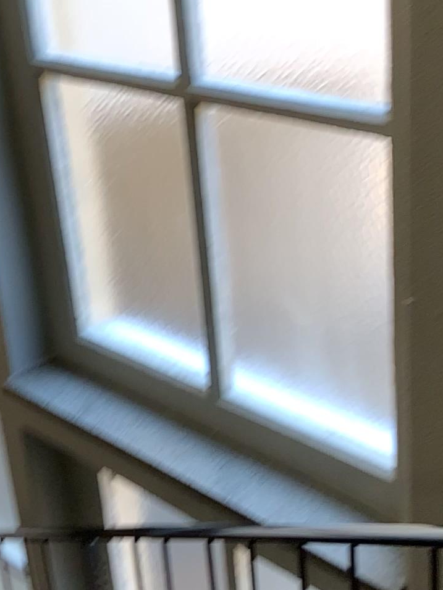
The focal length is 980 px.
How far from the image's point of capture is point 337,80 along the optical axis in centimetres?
203

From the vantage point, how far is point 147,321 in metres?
3.20

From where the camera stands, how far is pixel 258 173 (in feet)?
7.71

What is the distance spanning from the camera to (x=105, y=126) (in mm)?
2836

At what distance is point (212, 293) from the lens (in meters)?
2.62

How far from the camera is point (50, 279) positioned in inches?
122

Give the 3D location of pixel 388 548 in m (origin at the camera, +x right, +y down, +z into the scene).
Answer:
(0.35, 0.53, 2.06)

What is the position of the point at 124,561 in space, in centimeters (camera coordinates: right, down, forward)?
(-26, 71, 271)

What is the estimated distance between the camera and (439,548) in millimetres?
1923

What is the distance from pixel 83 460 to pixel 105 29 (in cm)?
133

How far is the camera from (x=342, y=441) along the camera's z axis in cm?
258

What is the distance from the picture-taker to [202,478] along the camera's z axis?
8.49 ft

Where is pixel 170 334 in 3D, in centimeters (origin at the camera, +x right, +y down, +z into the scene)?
(-16, 12, 309)
